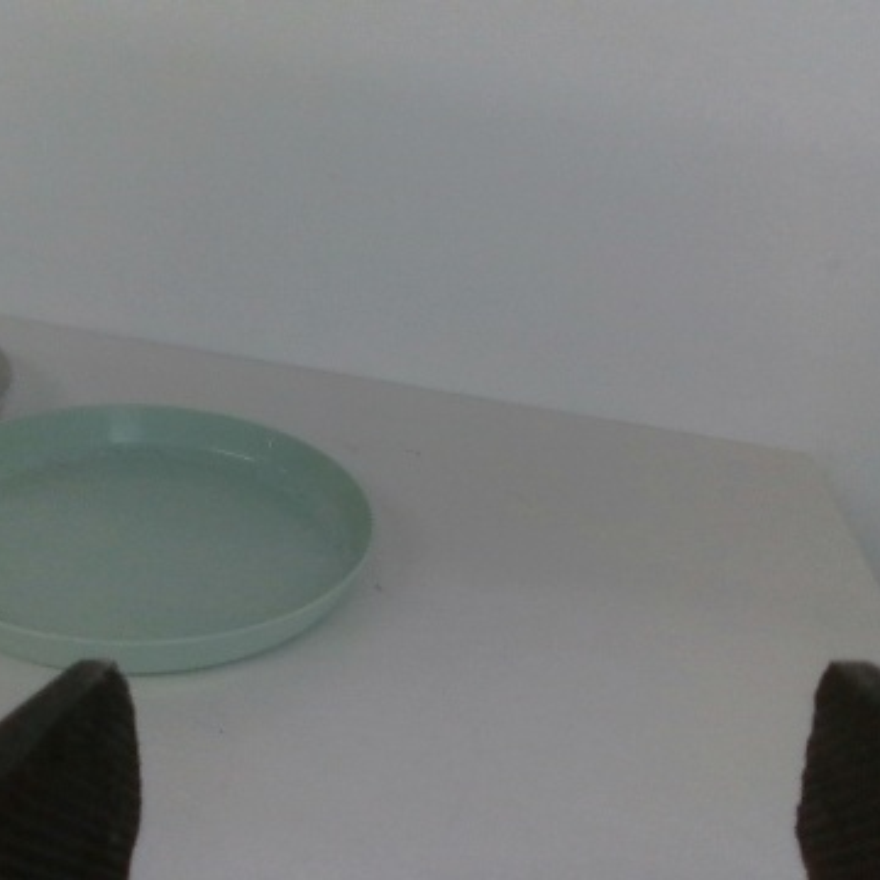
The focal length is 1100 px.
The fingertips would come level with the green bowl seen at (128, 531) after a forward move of 12.3 inches.
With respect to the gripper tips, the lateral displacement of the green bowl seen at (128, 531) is 5.0 inches to the left.
